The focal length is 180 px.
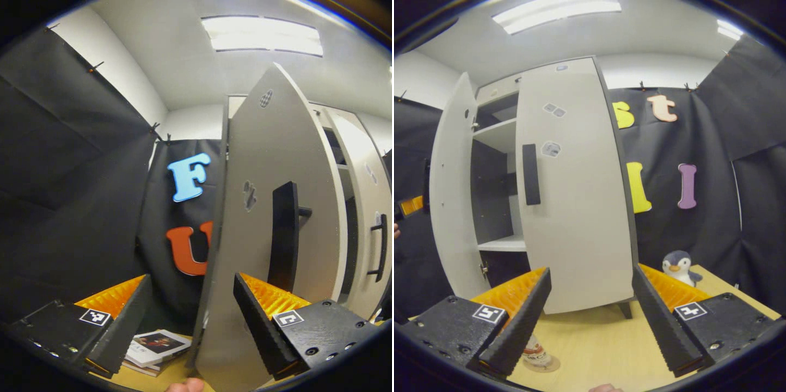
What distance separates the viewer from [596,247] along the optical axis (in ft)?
1.270

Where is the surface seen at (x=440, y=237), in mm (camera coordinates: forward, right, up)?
(323, -398, -124)

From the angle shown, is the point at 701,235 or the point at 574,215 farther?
the point at 701,235

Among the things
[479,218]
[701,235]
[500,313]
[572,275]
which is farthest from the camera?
[701,235]

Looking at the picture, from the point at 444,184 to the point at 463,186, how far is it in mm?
85

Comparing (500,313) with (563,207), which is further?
(563,207)

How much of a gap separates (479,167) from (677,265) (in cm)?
80.3

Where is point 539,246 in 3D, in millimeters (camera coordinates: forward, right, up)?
(363, -112, -127)

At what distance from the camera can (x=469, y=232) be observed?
17.90 inches

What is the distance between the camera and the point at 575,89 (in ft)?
1.423

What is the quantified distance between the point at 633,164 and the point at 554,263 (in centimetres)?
74.7

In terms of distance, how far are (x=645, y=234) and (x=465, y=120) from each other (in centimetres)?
104.4

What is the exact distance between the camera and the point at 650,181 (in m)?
0.919

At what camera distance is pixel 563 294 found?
0.361 m

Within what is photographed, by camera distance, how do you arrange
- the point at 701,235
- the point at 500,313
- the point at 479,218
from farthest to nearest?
the point at 701,235 → the point at 479,218 → the point at 500,313

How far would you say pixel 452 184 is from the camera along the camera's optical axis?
405mm

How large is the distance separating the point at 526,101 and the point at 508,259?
67.8cm

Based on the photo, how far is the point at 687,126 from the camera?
2.996 feet

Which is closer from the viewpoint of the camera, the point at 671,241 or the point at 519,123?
the point at 519,123

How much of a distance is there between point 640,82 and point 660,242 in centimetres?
129.0

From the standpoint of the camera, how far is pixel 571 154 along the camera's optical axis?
0.402 m

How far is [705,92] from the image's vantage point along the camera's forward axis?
82.3cm

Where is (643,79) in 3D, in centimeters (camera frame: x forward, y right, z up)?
(104.2, 42.4, 104.9)
